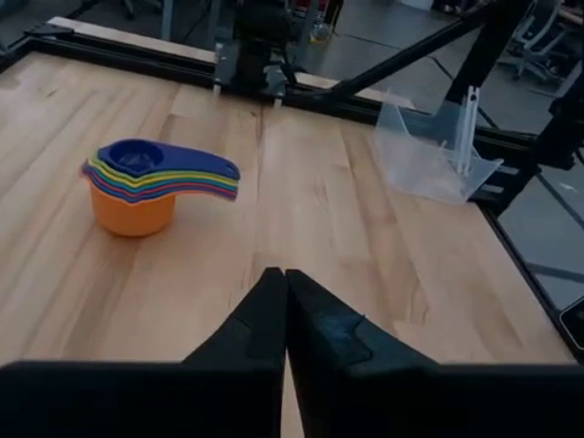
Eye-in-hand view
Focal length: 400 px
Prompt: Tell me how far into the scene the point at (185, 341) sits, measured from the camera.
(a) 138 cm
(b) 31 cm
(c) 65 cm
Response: (b) 31 cm

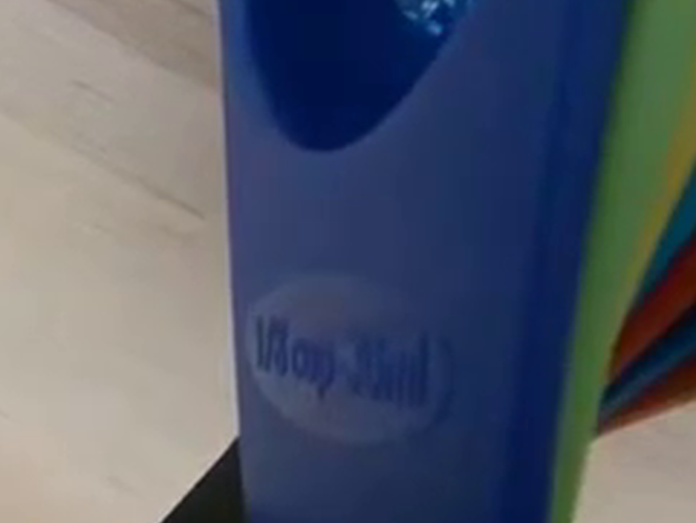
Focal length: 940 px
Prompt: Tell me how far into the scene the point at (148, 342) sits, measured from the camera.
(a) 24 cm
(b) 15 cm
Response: (b) 15 cm

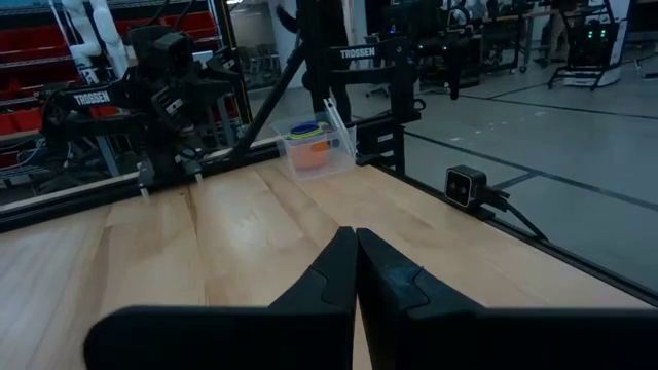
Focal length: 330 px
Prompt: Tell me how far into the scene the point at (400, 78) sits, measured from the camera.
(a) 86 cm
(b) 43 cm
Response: (a) 86 cm

